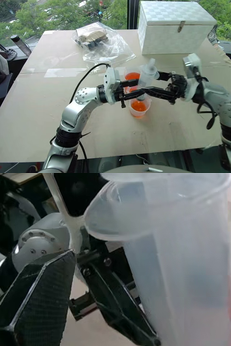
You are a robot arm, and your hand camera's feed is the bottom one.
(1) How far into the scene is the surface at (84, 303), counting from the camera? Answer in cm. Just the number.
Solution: 17.4
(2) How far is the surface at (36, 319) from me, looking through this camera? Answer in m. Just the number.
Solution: 0.072
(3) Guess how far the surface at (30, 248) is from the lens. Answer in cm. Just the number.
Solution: 28.3
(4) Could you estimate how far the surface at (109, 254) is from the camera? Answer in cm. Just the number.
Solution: 17.1
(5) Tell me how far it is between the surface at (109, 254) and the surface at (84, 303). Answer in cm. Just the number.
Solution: 3.4
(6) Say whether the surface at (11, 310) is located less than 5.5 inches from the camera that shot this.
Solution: yes
